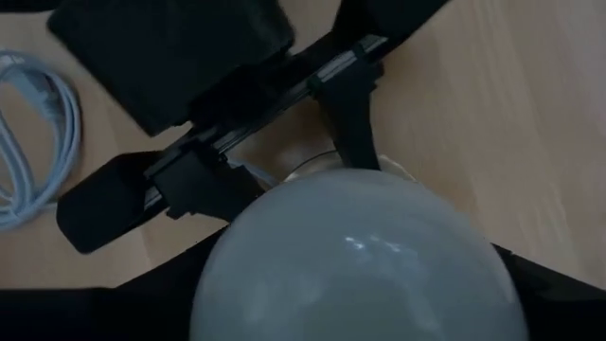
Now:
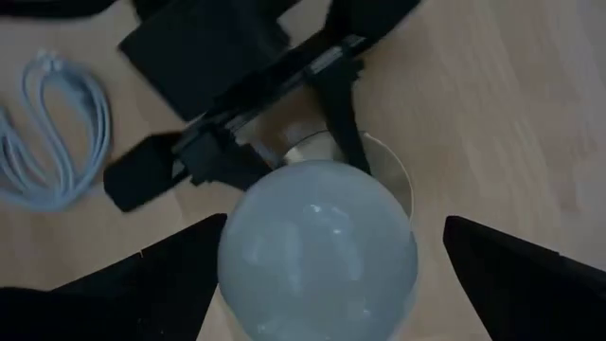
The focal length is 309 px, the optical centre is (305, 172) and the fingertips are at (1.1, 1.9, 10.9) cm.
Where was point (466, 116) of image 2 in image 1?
[479, 149]
